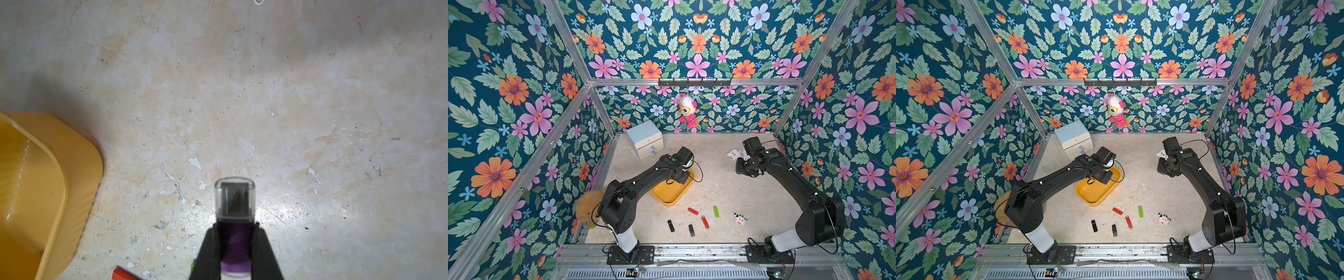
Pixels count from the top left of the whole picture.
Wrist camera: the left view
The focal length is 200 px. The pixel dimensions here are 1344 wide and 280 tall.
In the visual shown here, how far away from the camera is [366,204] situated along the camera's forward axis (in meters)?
0.219

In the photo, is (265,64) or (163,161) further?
(163,161)

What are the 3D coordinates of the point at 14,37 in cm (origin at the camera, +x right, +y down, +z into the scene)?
(-31.3, -14.4, 30.0)

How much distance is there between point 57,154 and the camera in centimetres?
23.0

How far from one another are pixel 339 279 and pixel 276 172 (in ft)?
0.452

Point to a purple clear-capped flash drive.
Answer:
[233, 239]

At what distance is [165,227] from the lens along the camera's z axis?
0.289 metres

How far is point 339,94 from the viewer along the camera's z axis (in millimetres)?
207

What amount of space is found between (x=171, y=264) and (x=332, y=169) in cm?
24.7

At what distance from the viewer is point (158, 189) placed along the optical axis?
282mm

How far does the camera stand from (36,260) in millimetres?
328

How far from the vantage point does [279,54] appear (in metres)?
0.214

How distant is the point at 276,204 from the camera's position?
244 millimetres

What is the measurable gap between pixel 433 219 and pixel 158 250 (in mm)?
331

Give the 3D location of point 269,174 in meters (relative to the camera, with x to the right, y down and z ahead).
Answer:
(0.055, 0.037, 0.240)

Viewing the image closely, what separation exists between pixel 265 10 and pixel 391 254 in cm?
28.4

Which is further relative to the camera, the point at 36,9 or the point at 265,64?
the point at 36,9

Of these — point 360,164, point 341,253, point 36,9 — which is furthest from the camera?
point 36,9
